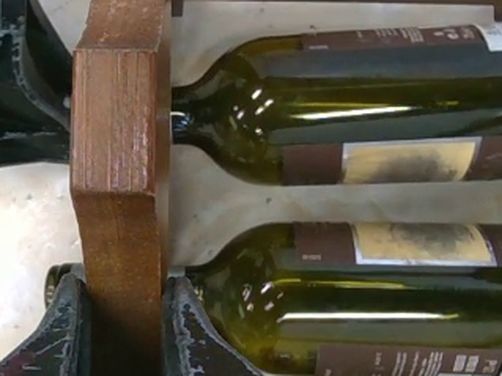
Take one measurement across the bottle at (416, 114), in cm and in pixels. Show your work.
Real size ≈ 6.9 cm
Opposite edges: (412, 28), (419, 179)
Size in the image = sqrt((419 - 412)^2 + (179 - 28)^2) = 151 px
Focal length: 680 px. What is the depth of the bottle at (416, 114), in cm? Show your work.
Distance = focal length * real size / size in the image = 680 * 6.9 / 151 = 31.1 cm
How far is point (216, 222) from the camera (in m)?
0.378
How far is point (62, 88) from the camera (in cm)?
34.0
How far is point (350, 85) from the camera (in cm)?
30.2
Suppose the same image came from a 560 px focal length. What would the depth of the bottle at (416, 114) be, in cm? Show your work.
Distance = focal length * real size / size in the image = 560 * 6.9 / 151 = 25.6 cm
